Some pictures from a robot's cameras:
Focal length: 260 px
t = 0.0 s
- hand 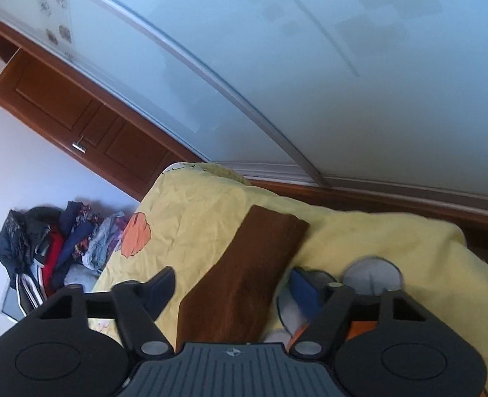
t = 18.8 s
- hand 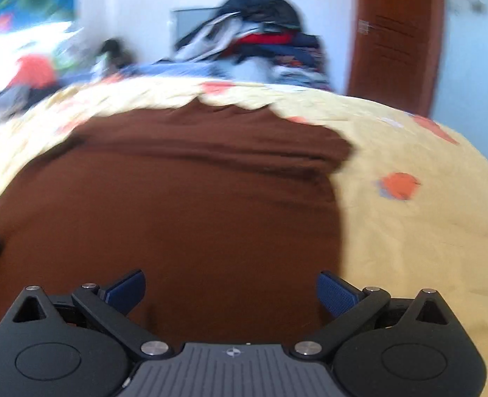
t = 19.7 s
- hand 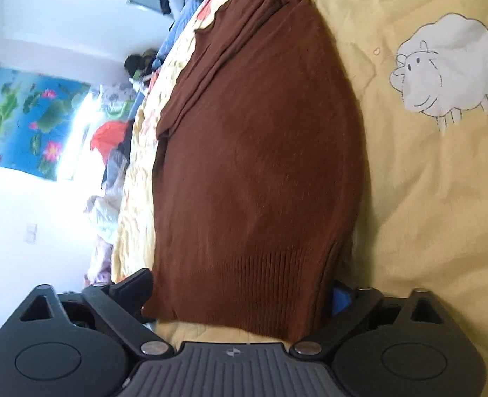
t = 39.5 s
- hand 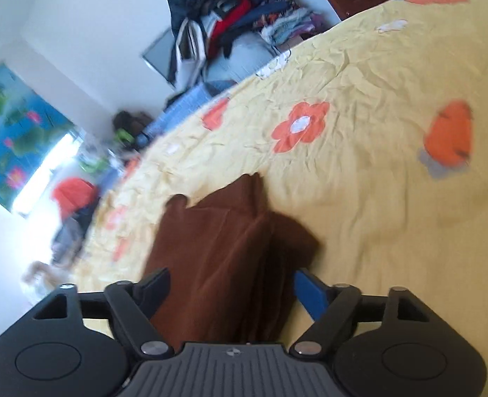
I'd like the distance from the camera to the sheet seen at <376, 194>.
Around 198 millimetres.
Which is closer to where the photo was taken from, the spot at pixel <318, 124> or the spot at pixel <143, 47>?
The spot at pixel <318, 124> is closer to the camera.
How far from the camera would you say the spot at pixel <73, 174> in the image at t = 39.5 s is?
The depth is 2176 millimetres.
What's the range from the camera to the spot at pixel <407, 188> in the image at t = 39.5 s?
The camera is 178 millimetres from the spot at pixel <407, 188> in the image at t = 39.5 s.
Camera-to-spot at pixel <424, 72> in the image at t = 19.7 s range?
103 millimetres.
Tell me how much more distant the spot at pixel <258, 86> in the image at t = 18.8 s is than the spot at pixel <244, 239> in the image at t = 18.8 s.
Around 462 millimetres, I think.
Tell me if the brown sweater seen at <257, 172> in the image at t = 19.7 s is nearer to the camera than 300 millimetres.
Yes
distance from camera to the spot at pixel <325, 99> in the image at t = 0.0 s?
Depth: 426 millimetres.
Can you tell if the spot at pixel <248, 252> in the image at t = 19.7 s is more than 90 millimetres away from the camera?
Yes
